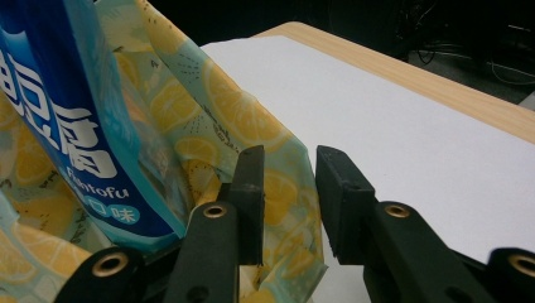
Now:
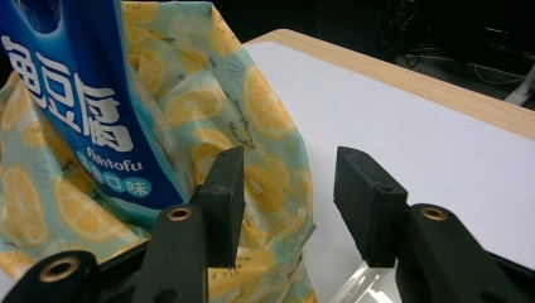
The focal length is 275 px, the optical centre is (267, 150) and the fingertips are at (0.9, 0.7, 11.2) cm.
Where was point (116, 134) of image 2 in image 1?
[95, 159]
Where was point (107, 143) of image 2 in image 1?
[86, 168]
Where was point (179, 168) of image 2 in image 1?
[173, 189]
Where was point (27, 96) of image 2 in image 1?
[4, 100]
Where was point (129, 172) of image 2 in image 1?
[113, 199]
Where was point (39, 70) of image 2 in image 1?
[13, 73]
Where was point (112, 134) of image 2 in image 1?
[91, 159]
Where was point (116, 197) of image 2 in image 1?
[104, 221]
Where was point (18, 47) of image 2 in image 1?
out of view
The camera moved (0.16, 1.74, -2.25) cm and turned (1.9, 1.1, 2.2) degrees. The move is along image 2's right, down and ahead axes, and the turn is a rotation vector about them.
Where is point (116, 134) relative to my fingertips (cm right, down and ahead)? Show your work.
Match in image 1: (95, 159)
Lens distortion: small
Without the rotation = (95, 159) rotated by (-1.9, -1.1, -2.2) degrees = (88, 175)
Disparity in y = 175 - 134 = 41 px
Pixels from centre = 175 - 150 = 25 px
Depth = (focal length * move down - pixels from centre * move ahead) / disparity = (275 * 1.74 - 25 * (-2.25)) / 41 = (478.5 - (-56.25)) / 41 = 534.75 / 41 = 13.0 cm
Right of the camera = (x - centre x) * depth / focal length = (116 - 267) * 13.0 / 275 = -7.1 cm
Down from the camera = (y - centre y) * depth / focal length = (134 - 150) * 13.0 / 275 = -0.8 cm
From the fingertips = (right, down, depth) - fingertips = (-7.1, -0.8, 13.0) - (0.9, 0.7, 11.2) = (-8.0, -1.5, 1.8) cm
Is that point where the fingertips would close? no
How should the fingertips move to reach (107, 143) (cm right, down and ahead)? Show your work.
Match in image 1: (86, 168)
Lens distortion: small
Without the rotation = (86, 168) rotated by (-1.9, -1.1, -2.2) degrees = (79, 185)
Disparity in y = 185 - 143 = 42 px
Pixels from centre = 185 - 150 = 35 px
Depth = (focal length * move down - pixels from centre * move ahead) / disparity = (275 * 1.74 - 35 * (-2.25)) / 42 = (478.5 - (-78.75)) / 42 = 557.25 / 42 = 13.3 cm
Right of the camera = (x - centre x) * depth / focal length = (107 - 267) * 13.3 / 275 = -7.7 cm
Down from the camera = (y - centre y) * depth / focal length = (143 - 150) * 13.3 / 275 = -0.3 cm
From the fingertips = (right, down, depth) - fingertips = (-7.7, -0.3, 13.3) - (0.9, 0.7, 11.2) = (-8.6, -1.0, 2.1) cm
Is that point where the fingertips would close? no
